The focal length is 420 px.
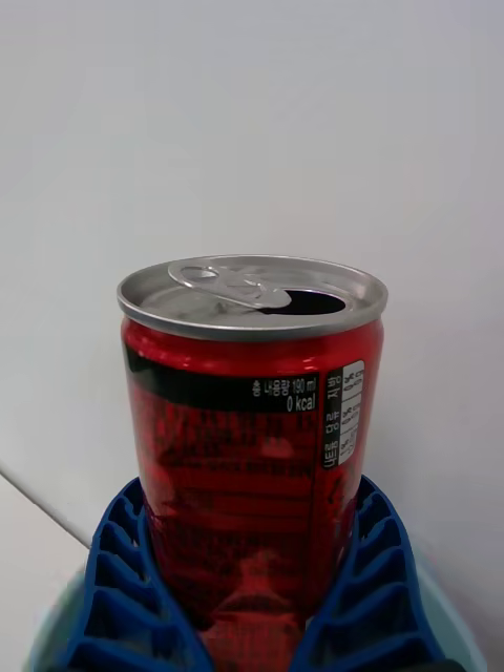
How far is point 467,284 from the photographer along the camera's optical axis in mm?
152

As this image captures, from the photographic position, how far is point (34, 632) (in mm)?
343

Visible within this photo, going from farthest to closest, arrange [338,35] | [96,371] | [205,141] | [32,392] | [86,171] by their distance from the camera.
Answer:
[32,392], [96,371], [86,171], [205,141], [338,35]

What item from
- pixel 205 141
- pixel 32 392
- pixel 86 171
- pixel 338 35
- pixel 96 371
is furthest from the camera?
pixel 32 392

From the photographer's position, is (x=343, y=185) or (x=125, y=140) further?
(x=125, y=140)

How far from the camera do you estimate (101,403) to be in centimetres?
31.3

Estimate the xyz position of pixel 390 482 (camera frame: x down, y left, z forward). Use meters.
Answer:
(0.068, -0.068, 0.196)

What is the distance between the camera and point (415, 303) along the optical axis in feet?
0.539

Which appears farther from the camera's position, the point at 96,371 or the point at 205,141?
the point at 96,371

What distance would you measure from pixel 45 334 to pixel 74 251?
0.088 metres

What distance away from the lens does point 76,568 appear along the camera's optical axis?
39.2 centimetres

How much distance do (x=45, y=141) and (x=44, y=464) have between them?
304mm

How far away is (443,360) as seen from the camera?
0.541 ft

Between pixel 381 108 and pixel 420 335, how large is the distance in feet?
0.289

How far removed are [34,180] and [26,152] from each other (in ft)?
0.057

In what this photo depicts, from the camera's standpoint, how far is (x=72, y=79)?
22.6 cm

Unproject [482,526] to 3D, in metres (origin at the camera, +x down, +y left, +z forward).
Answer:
(0.081, -0.102, 0.177)

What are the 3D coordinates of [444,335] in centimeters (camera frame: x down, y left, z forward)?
(-0.1, -7.7, 16.1)

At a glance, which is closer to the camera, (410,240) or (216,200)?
(410,240)

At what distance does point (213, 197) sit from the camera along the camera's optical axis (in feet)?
0.656

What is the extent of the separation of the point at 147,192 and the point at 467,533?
0.750ft

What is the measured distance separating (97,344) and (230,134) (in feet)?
0.569

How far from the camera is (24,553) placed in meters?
0.404
